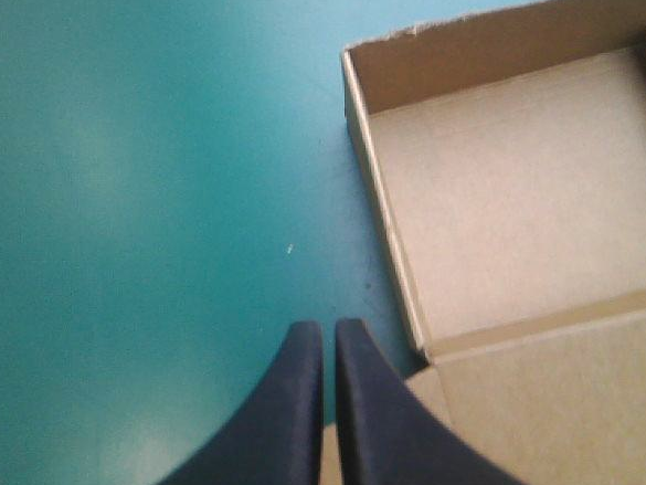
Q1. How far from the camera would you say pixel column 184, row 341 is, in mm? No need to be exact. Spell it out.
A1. three hundred ninety-five millimetres

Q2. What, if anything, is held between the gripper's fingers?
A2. Nothing visible

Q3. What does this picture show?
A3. An open, empty-looking cardboard box sits on a blue-green surface, with dark gripper fingers at the bottom of the view.

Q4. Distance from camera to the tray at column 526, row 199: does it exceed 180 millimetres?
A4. yes

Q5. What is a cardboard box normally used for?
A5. It is used for storing, packing or shipping things.

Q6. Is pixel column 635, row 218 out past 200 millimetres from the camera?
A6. yes

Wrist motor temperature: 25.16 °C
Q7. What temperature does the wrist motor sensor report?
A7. The wrist motor temperature is 25.16 °C.

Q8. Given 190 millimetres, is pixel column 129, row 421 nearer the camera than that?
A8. no

